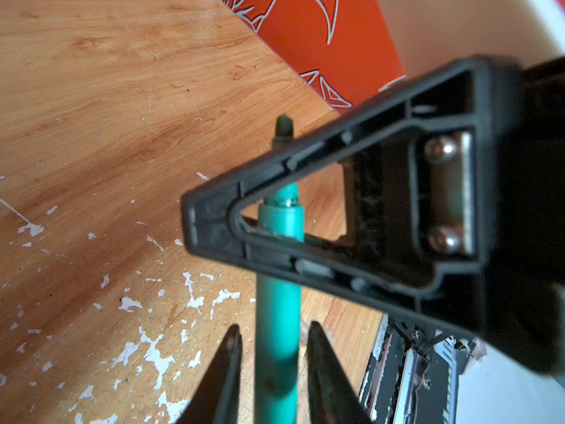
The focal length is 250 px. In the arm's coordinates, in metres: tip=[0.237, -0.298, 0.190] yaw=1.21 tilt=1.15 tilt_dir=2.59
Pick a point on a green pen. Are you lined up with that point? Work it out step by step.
Green pen: at (279, 303)
Going straight down, the gripper lands at: (268, 338)
Error right in the image ≈ -0.006 m (measured in the arm's xy plane; from this camera angle, the point appears right of the landing spot)
Error up in the image ≈ 0.006 m
Image right, in the arm's axes = (cos(yaw), sin(yaw)) = (cos(1.21), sin(1.21)) = (0.353, 0.936)
Image up, in the arm's axes = (-sin(yaw), cos(yaw)) = (-0.936, 0.353)
Move = error right · image right + error up · image up = -0.006 · (0.353, 0.936) + 0.006 · (-0.936, 0.353) = (-0.008, -0.003) m
New position = tip + move = (0.237, -0.298) + (-0.008, -0.003) = (0.229, -0.301) m
Distance to move = √((-0.008)² + (-0.003)²) = 0.009 m
Lined up (within 0.02 m)? 0.009 < 0.02, so yes
